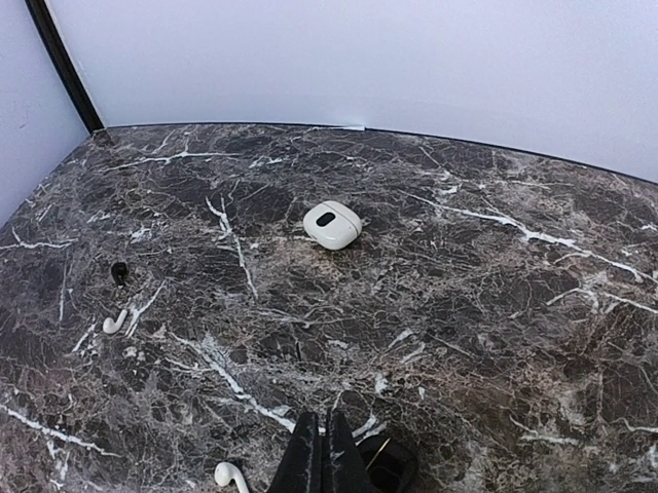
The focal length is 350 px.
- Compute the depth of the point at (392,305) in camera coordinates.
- Around 0.283 metres
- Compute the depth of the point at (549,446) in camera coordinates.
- Around 0.184 metres
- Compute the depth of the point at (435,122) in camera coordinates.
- Around 0.446 metres
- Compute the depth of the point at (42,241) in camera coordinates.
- Around 0.421 metres
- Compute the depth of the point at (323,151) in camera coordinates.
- Around 0.438 metres
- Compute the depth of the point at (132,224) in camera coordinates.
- Around 0.406 metres
